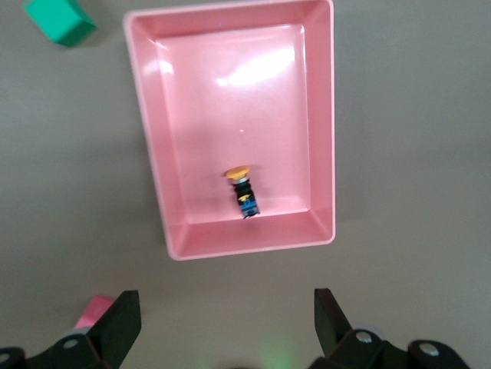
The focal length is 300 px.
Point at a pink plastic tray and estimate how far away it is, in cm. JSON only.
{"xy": [234, 77], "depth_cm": 45.2}
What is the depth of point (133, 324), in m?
0.141
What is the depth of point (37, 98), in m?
0.446
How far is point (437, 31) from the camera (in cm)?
44.3
